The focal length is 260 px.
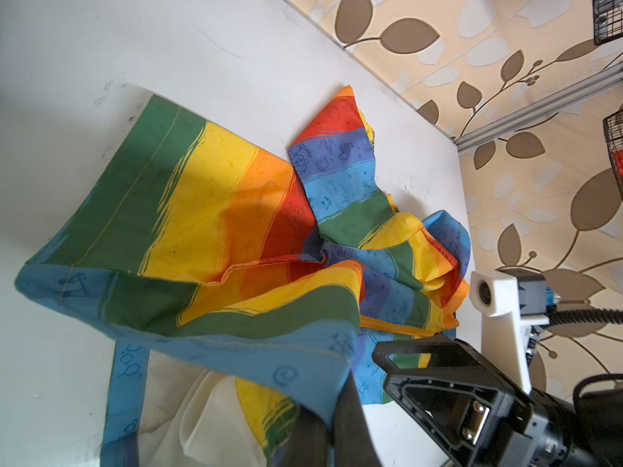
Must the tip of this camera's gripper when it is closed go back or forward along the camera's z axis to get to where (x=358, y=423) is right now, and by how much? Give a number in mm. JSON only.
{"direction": "back", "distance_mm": 28}

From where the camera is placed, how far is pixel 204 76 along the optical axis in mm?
311

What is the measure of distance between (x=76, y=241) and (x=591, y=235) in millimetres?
910

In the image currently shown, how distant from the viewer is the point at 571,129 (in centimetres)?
61.4

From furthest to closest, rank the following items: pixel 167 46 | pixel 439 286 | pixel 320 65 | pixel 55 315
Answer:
pixel 320 65 → pixel 439 286 → pixel 167 46 → pixel 55 315

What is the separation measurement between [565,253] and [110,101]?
0.895m

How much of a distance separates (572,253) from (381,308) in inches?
23.14

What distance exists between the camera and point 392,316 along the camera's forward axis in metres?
0.358

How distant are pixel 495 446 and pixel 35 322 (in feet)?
1.137

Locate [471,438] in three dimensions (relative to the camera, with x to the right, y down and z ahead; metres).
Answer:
(0.123, 0.146, 0.189)

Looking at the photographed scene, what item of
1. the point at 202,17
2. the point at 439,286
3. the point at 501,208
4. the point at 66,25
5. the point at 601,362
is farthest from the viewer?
the point at 501,208

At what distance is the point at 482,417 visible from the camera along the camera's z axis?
19.0 cm

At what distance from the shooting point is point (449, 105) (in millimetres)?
672

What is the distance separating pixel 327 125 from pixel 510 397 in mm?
374

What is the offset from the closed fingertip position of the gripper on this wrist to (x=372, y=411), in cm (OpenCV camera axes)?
(8.1, 18.6, 27.0)

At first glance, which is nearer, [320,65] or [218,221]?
[218,221]

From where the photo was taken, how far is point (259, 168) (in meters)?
0.319

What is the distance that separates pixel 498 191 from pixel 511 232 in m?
0.122

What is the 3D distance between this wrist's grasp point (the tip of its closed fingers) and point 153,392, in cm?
20.2

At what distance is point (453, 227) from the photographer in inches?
17.02

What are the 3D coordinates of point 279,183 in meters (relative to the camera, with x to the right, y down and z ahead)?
(-0.038, -0.060, 0.334)

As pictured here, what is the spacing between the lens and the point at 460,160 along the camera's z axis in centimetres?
83.3

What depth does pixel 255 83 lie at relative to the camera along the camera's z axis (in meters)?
0.354

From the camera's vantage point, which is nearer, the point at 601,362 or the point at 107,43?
the point at 107,43

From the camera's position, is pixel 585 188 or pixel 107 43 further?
pixel 585 188

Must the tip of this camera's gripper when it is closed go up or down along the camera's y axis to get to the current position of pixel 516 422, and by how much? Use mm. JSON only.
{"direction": "down", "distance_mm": 84}

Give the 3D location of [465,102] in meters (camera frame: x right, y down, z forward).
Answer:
(0.409, -0.325, 0.659)
